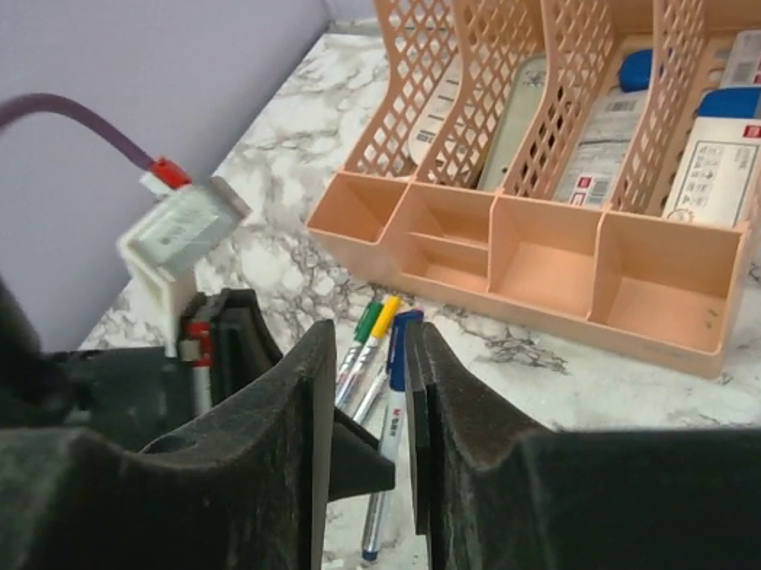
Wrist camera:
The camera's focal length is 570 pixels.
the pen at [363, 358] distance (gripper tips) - 36 cm
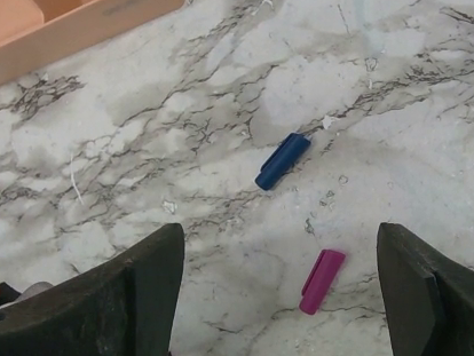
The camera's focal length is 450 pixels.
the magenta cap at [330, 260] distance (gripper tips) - 12 cm
